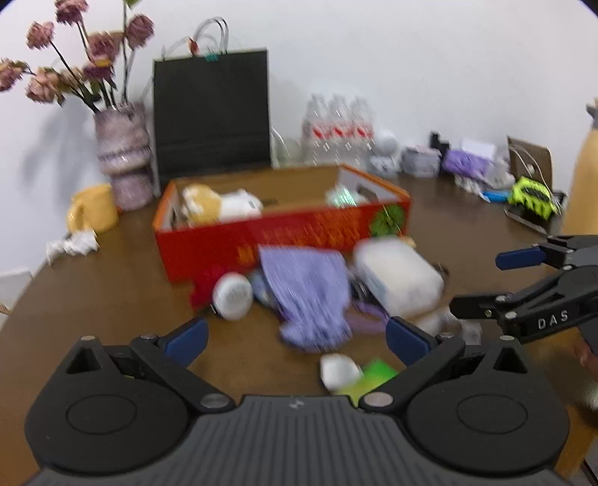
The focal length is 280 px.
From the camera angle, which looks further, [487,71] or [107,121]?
[487,71]

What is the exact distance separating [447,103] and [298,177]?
684mm

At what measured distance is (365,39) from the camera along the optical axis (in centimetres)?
61.4

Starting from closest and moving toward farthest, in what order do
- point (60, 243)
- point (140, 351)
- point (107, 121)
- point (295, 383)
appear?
point (140, 351) < point (295, 383) < point (60, 243) < point (107, 121)

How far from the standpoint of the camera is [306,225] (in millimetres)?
323

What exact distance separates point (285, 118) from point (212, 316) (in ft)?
1.93

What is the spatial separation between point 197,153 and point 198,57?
218 mm

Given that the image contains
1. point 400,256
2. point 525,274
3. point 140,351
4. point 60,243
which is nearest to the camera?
point 140,351

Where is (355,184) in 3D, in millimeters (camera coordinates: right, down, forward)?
(107, -122, 501)

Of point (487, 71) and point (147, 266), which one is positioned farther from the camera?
point (487, 71)

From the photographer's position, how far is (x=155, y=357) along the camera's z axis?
0.254 feet

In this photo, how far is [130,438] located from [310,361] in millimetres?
188

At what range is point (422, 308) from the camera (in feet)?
0.87

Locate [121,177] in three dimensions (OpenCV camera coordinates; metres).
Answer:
(-0.392, -0.163, 0.515)

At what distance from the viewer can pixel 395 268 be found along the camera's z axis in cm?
26.9

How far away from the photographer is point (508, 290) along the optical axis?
11.12 inches

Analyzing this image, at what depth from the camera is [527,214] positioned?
49.6 cm

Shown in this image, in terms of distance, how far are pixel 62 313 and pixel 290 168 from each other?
0.45 meters

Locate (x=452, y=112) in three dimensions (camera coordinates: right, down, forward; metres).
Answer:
(0.549, -0.490, 0.796)

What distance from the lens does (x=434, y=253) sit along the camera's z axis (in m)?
0.37

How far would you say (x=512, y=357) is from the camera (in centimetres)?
6.9

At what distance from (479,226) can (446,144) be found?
44.9cm

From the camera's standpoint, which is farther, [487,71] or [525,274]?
[487,71]
